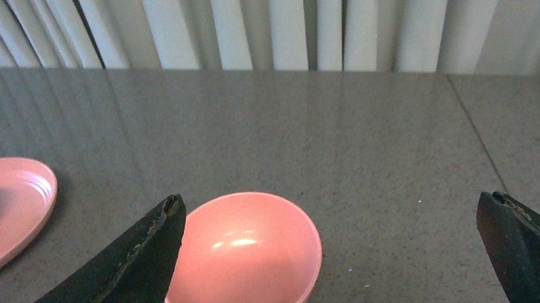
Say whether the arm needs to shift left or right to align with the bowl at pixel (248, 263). left
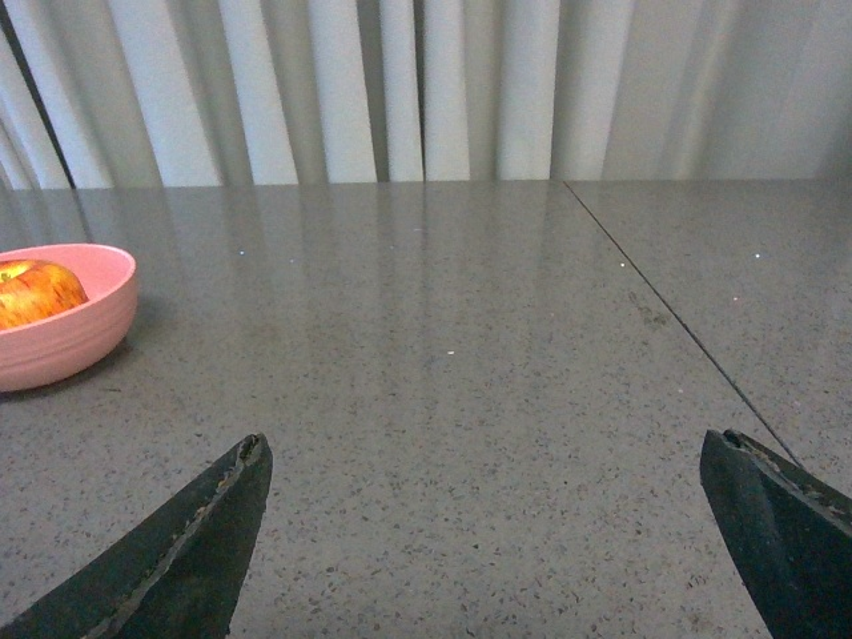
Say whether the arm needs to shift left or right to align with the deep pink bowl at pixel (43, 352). left
